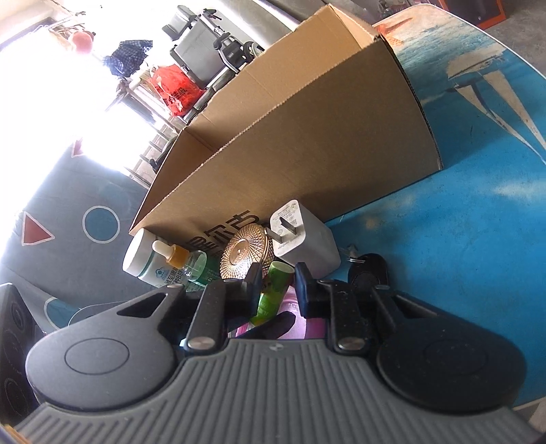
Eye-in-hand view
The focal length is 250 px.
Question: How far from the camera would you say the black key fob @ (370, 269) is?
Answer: 16.3 centimetres.

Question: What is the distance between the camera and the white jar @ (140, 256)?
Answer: 22.9 centimetres.

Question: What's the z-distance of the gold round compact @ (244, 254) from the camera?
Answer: 20.6 centimetres.

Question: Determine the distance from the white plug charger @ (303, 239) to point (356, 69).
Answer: 10.9 centimetres.

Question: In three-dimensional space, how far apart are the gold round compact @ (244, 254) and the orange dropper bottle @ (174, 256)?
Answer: 7.1 centimetres.

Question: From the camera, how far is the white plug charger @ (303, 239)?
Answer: 16.6 centimetres.

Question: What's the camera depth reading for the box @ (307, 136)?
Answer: 15.6 centimetres.

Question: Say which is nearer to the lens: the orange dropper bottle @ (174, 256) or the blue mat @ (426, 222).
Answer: The blue mat.

